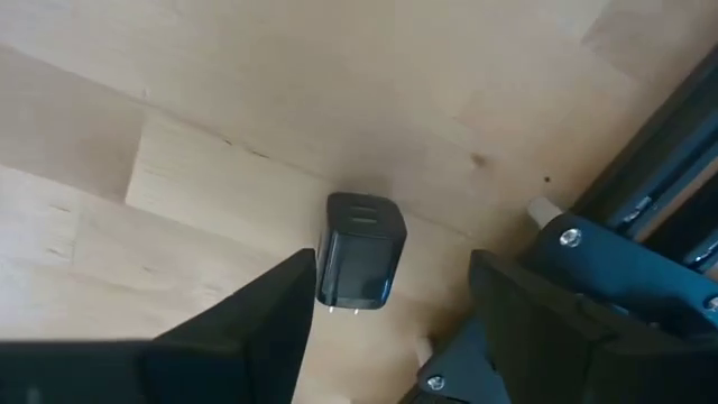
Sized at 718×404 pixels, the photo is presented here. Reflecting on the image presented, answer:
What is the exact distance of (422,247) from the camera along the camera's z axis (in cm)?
17.7

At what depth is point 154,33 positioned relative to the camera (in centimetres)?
11.9

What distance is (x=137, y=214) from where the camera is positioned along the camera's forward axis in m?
0.153

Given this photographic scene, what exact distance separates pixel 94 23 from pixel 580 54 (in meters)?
0.170

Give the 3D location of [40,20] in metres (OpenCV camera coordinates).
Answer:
(-0.101, -0.058, 0.114)

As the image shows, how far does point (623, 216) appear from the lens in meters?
0.154

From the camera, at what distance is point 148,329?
0.188 metres

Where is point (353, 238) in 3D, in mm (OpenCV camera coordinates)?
(-2, 12, 126)

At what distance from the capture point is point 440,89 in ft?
0.453

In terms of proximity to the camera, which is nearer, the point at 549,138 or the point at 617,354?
the point at 617,354

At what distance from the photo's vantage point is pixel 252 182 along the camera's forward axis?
15.1cm

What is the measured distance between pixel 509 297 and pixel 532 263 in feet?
0.264

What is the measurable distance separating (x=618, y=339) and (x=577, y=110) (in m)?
0.119

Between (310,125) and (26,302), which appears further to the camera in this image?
(26,302)

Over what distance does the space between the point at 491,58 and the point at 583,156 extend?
6.5 cm

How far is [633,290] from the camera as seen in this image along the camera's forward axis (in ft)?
0.507

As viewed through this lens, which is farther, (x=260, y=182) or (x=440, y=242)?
(x=440, y=242)

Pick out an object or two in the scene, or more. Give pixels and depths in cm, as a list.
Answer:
- small black charger block [359,251]: 12.8 cm
